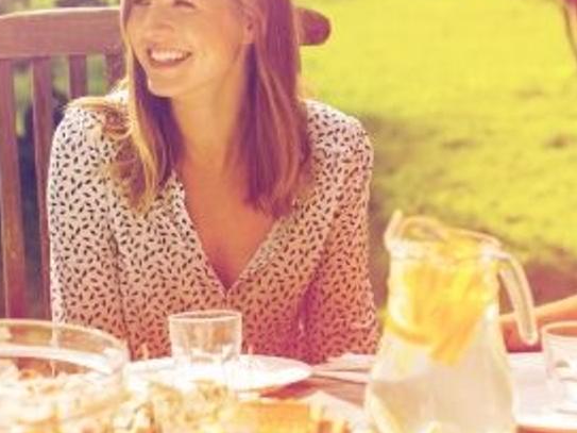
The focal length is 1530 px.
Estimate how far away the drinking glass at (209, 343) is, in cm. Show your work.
Opposite edges: (228, 309), (228, 386)
Physical size: about 11.6 cm
Apparent size = 386 - 309 = 77 px
Depth = focal length * physical size / apparent size = 1530 * 11.6 / 77 = 230.5 cm
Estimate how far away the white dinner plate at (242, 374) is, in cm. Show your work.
Opposite edges: (127, 368), (311, 376)
Physical size: about 29.0 cm
Apparent size = sqrt((311 - 127)^2 + (376 - 368)^2) = 184 px
Depth = focal length * physical size / apparent size = 1530 * 29.0 / 184 = 241.1 cm
